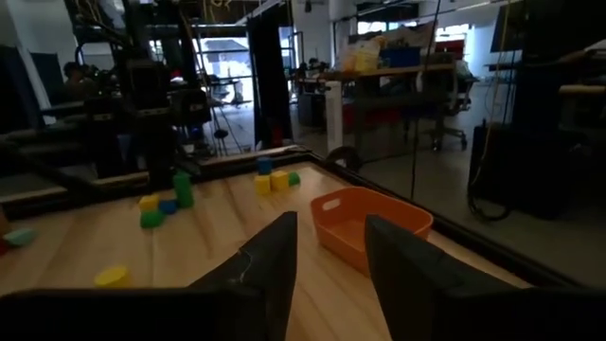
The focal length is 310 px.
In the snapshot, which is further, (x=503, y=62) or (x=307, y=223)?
(x=503, y=62)

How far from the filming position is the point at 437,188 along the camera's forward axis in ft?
8.920

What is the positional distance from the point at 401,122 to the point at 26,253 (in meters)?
3.809

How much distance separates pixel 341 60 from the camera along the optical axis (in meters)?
3.266

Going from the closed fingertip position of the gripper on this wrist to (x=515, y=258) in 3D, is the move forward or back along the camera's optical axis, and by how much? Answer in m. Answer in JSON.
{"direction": "forward", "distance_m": 0.253}

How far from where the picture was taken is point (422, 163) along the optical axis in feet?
11.142

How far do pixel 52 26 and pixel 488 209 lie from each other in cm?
542.5

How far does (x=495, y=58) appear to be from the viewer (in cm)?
321.5

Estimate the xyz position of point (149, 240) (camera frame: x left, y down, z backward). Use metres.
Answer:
(0.253, 0.107, -0.491)

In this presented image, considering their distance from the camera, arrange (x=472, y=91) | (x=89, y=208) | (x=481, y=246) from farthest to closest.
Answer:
(x=472, y=91)
(x=89, y=208)
(x=481, y=246)

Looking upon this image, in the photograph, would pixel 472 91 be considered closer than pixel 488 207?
No

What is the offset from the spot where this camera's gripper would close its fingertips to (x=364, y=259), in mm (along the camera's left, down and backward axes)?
(-57, 82, -252)

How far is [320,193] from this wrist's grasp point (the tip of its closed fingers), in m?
0.518

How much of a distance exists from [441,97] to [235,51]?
2.933m

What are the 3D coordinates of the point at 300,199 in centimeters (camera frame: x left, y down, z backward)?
(1.1, 5.1, -60.6)

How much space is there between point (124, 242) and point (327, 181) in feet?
1.320

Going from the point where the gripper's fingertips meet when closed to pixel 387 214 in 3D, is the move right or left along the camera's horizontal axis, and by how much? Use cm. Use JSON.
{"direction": "right", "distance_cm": 10.4}

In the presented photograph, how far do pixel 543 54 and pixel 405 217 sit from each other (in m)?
3.014

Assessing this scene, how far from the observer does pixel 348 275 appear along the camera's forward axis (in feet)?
1.240

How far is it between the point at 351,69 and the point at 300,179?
2752 mm

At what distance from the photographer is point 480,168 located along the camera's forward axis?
7.705 feet

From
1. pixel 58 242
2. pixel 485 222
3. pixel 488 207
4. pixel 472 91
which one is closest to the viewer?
pixel 58 242

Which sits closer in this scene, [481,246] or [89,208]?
[481,246]

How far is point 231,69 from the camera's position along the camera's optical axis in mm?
4527

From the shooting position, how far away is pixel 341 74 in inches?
122.79

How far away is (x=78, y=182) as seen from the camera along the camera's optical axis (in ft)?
2.101

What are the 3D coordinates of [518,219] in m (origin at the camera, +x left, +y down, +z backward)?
(-1.437, 0.311, -2.068)
